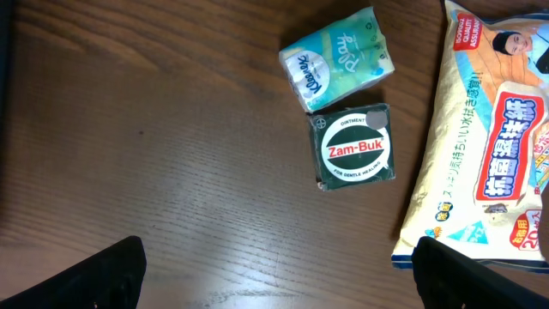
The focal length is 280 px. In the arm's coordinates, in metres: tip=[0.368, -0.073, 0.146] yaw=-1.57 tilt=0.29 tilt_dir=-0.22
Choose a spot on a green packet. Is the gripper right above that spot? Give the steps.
Green packet: pixel (336, 61)
Where the gripper would land: (264, 162)
Error right in the image ≈ 0.052 m
Error up in the image ≈ 0.082 m
Image right, in the arm's axes = (cos(yaw), sin(yaw)) = (cos(-1.57), sin(-1.57)) = (0.001, -1.000)
Image up, in the arm's axes = (-sin(yaw), cos(yaw)) = (1.000, 0.001)
Move = error right · image right + error up · image up = 0.052 · (0.001, -1.000) + 0.082 · (1.000, 0.001) = (0.082, -0.052) m
New position = tip + move = (0.368, -0.073) + (0.082, -0.052) = (0.450, -0.125) m
Distance to move = √(0.082² + (-0.052)²) = 0.097 m
Lined up (within 0.02 m)? 0.097 ≥ 0.02, so no
